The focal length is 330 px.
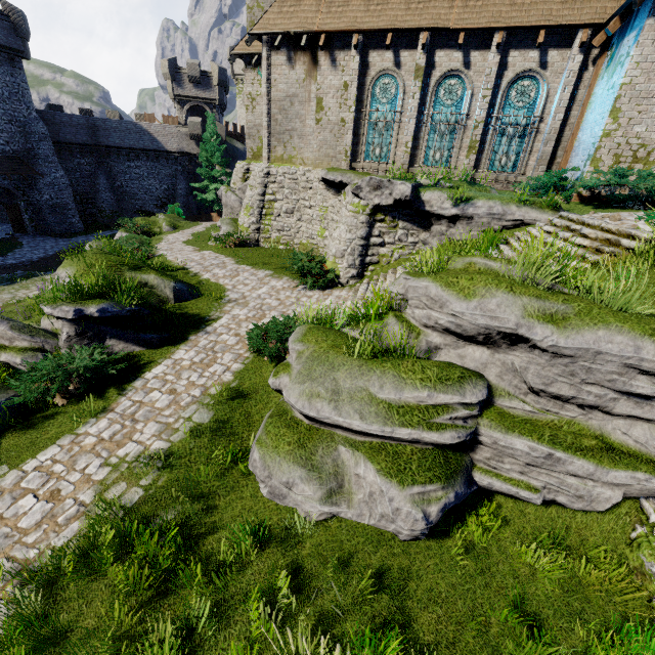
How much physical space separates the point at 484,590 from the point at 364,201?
12018mm

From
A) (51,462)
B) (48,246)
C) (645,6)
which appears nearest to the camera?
(51,462)

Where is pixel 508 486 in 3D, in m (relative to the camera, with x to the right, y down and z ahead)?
(2.83, 2.50, 5.14)

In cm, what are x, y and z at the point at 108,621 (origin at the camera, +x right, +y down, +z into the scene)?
(-282, 380, 423)

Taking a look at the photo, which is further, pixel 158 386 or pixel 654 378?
pixel 158 386

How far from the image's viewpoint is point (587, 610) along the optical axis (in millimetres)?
4742

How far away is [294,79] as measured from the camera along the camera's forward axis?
16.7 meters

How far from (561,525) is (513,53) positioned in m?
17.3

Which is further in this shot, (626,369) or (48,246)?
(48,246)

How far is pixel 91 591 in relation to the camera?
4.45 meters

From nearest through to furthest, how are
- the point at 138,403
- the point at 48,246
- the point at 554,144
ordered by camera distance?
the point at 138,403
the point at 554,144
the point at 48,246

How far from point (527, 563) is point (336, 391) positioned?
4169mm

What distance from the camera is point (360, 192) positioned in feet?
42.1

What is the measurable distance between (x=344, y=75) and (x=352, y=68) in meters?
0.69

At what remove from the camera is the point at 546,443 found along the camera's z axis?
193 inches

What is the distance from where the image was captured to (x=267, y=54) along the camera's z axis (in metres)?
16.5

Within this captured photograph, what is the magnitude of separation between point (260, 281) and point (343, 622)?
449 inches

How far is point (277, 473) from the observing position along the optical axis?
4859 mm

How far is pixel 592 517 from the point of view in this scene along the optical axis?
569 centimetres

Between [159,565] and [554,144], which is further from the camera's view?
[554,144]

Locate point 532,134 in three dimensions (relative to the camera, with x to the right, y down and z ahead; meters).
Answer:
(9.07, -8.53, 14.48)

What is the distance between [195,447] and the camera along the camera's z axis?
6.50m

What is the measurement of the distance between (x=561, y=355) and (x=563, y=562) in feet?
10.6
